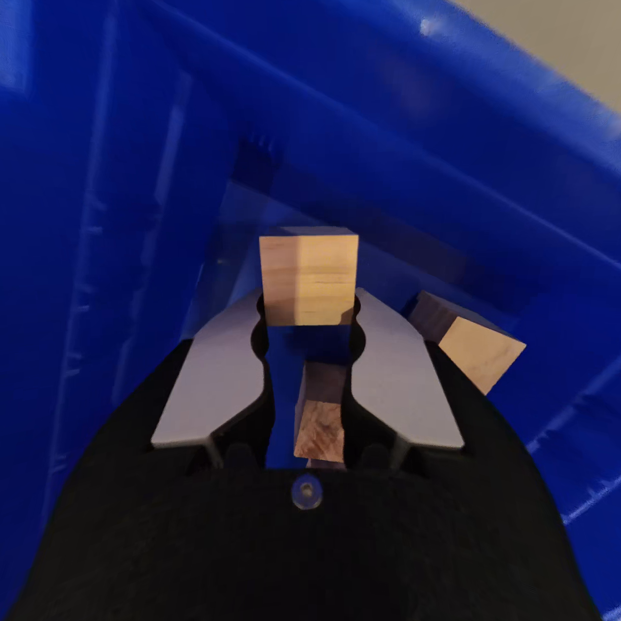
Along the viewing direction, how far away is point [14, 576]?
The z-distance from the camera to point [14, 576] is 101 mm.
Please estimate how far point [168, 379] lies from point [152, 329].
Point [168, 379] and point [152, 329] sit about 56 mm from each other.
Can you tell how far point [565, 18] is from the camera?
The z-distance from the camera to point [565, 18] is 109 mm.
What distance is point [282, 248] from the camera at?
In camera coordinates, point [282, 248] has a depth of 104 mm.
Tell me the distance between the camera and point [168, 379].
The distance between the lens and point [168, 379] is 76 mm.
Depth reading at point [152, 329]?
The range from the camera to point [152, 329] is 121 mm.
How far back from the lens is point [72, 303]?
The range from the camera to point [72, 303] is 71 mm.
